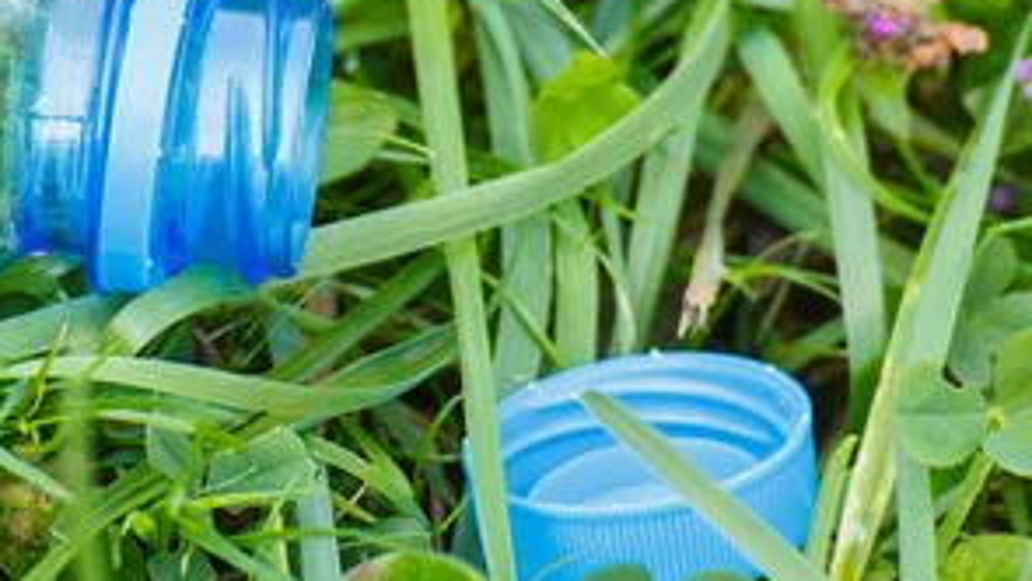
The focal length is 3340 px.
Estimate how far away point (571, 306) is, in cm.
30.8
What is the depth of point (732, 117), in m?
0.334
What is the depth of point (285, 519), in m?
0.289
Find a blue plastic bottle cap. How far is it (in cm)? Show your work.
Location: (624, 491)
Edges: (470, 488), (809, 425)
Apparent size = √((809 − 470)² + (488 − 425)²) = 345 px
Physical size ≈ 3.0 cm
Depth = focal length × physical size / apparent size = 3340 × 3.0 / 345 = 29.0 cm
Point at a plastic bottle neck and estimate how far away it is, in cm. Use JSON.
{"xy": [169, 117], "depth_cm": 27.6}
